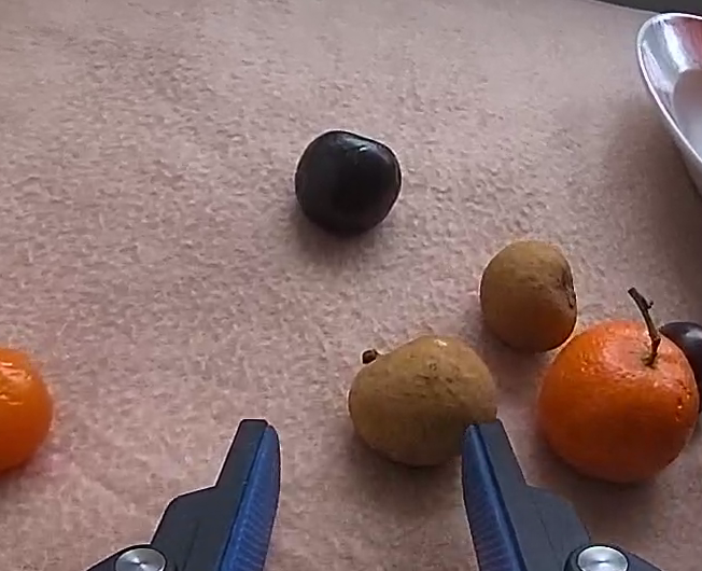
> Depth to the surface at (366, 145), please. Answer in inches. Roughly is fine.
7in
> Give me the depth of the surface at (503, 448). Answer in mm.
108mm
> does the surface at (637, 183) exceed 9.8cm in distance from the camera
Yes
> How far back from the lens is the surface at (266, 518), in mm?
106mm
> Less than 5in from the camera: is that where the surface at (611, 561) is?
Yes
